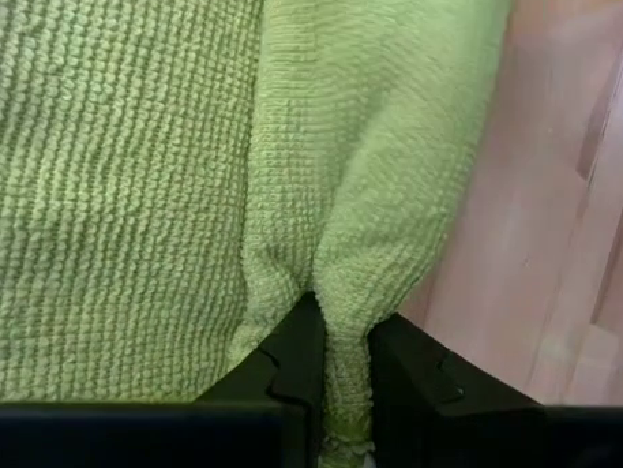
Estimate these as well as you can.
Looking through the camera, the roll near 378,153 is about 85 millimetres away.
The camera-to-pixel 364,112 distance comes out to 84 millimetres.
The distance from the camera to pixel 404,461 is 68 millimetres.
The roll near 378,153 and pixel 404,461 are 54 millimetres apart.
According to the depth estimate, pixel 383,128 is 85 millimetres from the camera.
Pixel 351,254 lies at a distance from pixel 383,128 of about 25 millimetres.
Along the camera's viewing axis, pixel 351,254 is 88 millimetres out.
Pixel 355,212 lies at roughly 86 millimetres from the camera.
